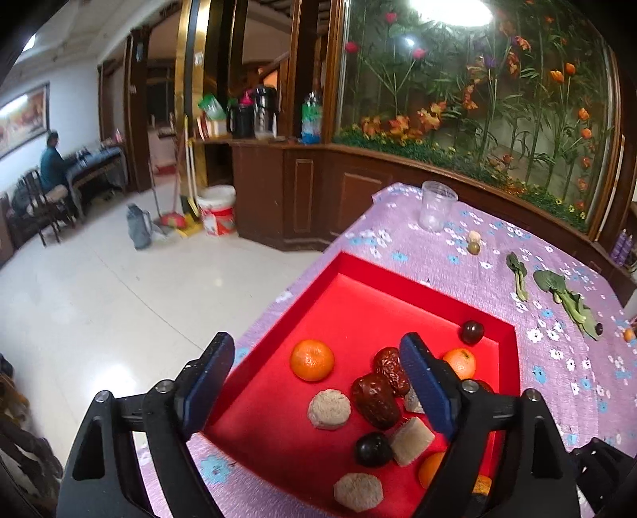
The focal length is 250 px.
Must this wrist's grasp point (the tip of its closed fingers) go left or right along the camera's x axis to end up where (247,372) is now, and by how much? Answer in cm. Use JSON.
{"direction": "left", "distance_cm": 5.3}

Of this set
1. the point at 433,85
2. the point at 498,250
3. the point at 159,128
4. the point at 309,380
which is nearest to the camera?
the point at 309,380

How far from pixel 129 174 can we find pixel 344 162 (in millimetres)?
3136

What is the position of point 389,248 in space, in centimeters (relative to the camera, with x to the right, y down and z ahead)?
(11.6, -3.3, 38.2)

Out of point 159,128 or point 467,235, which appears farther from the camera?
point 159,128

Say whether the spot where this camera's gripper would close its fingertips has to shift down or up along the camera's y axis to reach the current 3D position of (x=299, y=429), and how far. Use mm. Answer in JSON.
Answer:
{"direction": "down", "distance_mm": 83}

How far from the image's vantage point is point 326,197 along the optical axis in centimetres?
150.2

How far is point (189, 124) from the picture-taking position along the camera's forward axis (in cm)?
145.9

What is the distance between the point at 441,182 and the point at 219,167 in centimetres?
169.3

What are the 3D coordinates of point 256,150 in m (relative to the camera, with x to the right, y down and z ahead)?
(-0.365, -0.714, 1.322)

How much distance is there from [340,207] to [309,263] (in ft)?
1.366

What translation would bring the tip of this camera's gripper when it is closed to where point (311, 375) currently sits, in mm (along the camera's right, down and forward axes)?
(-4, 46, 44)

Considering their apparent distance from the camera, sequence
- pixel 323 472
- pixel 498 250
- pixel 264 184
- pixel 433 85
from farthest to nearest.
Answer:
pixel 264 184, pixel 433 85, pixel 498 250, pixel 323 472

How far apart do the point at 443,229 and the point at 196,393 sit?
1.707 feet

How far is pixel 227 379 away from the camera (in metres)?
0.146

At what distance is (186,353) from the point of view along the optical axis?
1004 millimetres

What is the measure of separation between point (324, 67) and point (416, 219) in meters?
1.223

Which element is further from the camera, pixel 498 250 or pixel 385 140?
pixel 385 140

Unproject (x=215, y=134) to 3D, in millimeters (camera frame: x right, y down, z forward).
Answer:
(-729, -957, 1445)

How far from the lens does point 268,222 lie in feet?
5.264

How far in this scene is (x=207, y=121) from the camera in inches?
55.89

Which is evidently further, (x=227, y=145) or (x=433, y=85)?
(x=227, y=145)

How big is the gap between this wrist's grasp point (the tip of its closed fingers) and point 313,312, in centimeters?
11.4

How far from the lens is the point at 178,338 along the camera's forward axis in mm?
1058

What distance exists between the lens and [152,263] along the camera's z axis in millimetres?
1485

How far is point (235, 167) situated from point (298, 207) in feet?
1.679

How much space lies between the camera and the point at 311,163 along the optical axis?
4.447 feet
